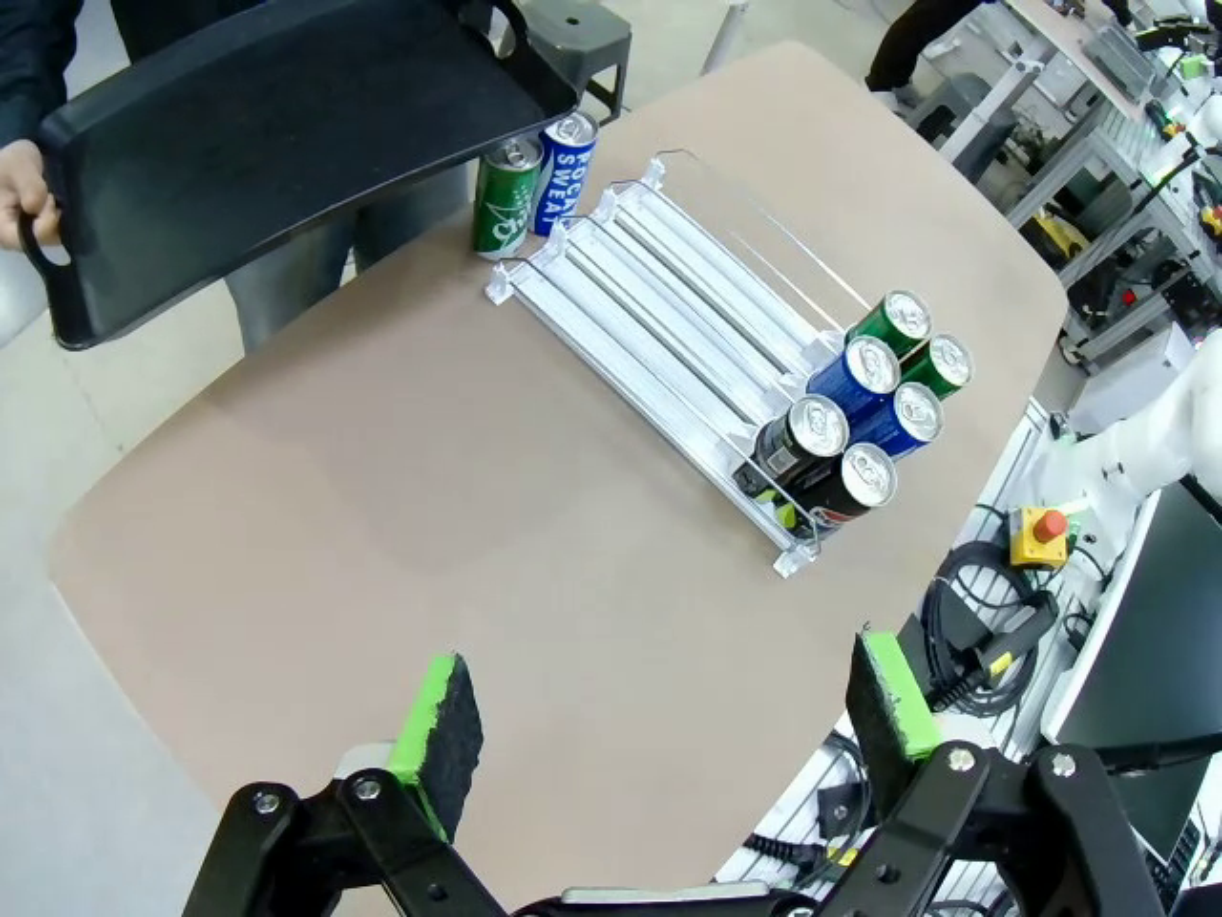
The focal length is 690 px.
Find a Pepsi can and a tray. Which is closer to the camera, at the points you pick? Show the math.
Pepsi can: at (863, 373), depth: about 52.3 cm
Tray: at (294, 109), depth: about 45.7 cm
Compare the depths: 45.7 < 52.3
Answer: tray
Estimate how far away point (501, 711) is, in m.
0.509
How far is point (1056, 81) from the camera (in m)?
2.635
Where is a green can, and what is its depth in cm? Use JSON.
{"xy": [506, 180], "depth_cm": 53.3}
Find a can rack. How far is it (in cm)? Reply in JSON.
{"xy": [652, 291], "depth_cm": 66.2}
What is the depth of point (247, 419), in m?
0.530
